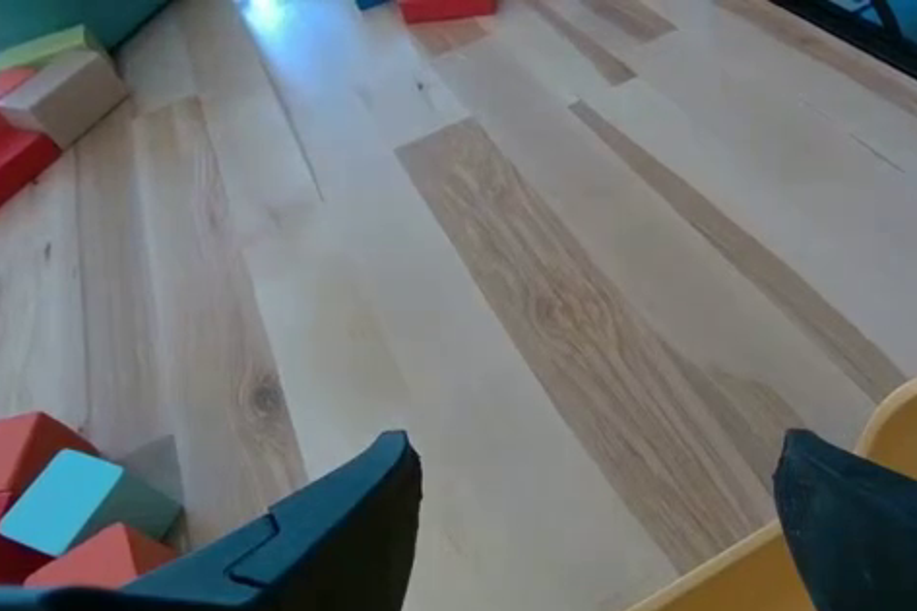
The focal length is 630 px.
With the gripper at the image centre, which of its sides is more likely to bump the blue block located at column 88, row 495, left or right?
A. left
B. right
A
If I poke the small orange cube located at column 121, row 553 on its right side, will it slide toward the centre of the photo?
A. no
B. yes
A
